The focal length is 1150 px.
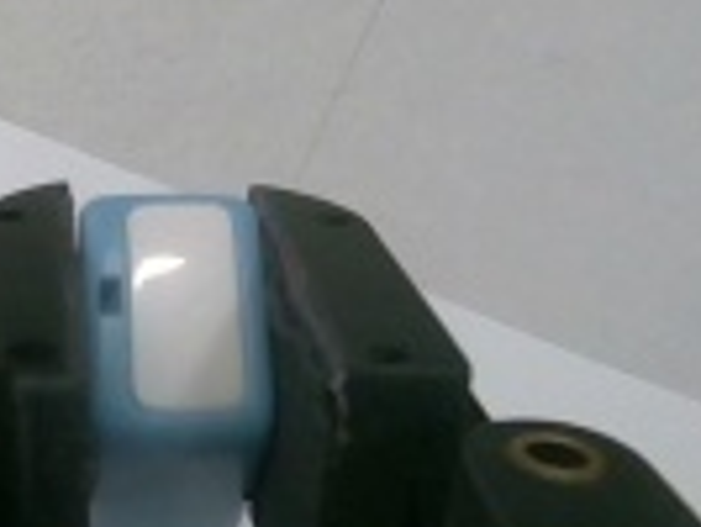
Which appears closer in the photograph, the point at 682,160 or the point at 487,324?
the point at 487,324

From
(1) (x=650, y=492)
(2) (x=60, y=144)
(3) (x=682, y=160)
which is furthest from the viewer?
(3) (x=682, y=160)

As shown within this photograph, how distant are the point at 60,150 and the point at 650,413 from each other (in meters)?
0.090

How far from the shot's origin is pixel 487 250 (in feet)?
0.573

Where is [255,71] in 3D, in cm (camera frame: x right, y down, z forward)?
(-1.5, -3.0, 18.4)

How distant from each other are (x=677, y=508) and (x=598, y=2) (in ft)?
0.476

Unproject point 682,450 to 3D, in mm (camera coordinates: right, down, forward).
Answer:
(43, 25, 164)

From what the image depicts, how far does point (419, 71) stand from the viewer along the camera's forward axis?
192 mm

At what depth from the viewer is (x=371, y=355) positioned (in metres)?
0.088

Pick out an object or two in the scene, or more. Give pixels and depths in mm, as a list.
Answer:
- small light-blue stamp [171, 376]: 97 mm

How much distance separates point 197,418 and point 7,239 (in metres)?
0.024

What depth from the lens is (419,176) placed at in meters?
0.179

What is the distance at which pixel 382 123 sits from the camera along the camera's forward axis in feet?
0.603

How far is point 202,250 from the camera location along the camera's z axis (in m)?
0.104

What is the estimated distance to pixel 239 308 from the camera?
0.333ft

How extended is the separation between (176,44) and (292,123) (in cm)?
2.3

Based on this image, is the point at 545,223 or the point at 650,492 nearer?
the point at 650,492

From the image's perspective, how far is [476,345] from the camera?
0.165 meters
